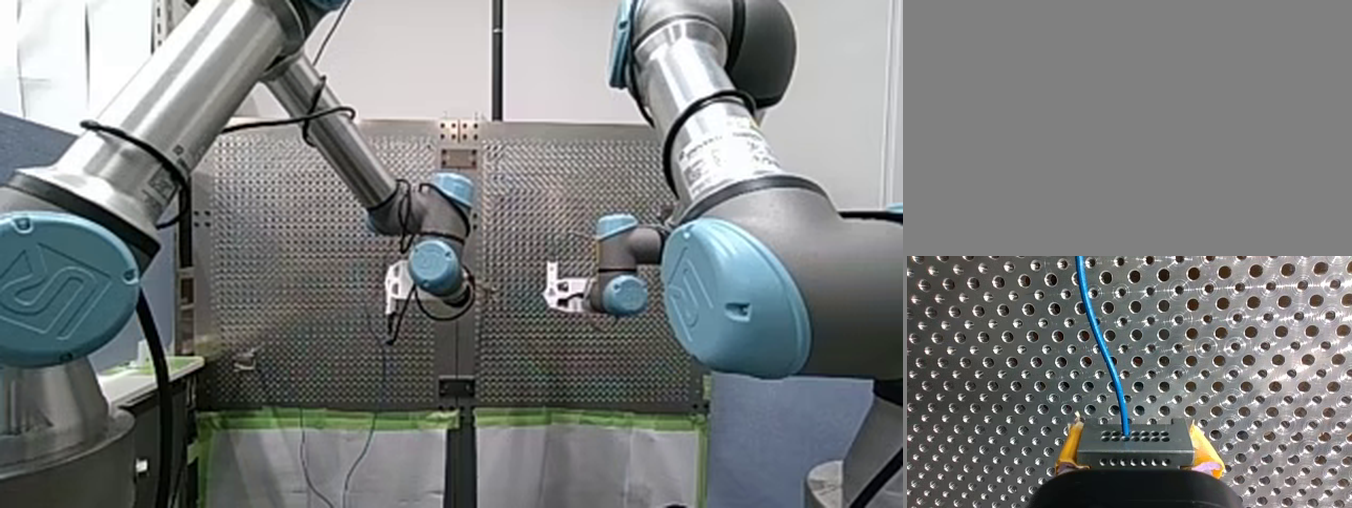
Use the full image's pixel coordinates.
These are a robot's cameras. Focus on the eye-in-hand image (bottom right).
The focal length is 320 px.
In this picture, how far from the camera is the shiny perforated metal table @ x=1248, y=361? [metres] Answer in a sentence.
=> The estimated depth of the shiny perforated metal table @ x=1248, y=361 from the camera is 0.233 m.
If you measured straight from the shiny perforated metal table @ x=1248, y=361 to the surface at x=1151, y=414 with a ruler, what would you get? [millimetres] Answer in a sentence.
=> In the real scene, the shiny perforated metal table @ x=1248, y=361 and the surface at x=1151, y=414 are separated by 83 mm, point to point.
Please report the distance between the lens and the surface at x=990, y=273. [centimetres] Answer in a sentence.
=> From the lens, the surface at x=990, y=273 is about 23.1 cm away.
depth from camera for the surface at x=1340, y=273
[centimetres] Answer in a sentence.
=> The estimated depth of the surface at x=1340, y=273 from the camera is 20.3 cm.
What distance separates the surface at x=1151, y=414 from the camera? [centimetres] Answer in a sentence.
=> The surface at x=1151, y=414 appears at a camera distance of 25.1 cm.
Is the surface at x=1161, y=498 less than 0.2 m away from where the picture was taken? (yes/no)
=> Yes.
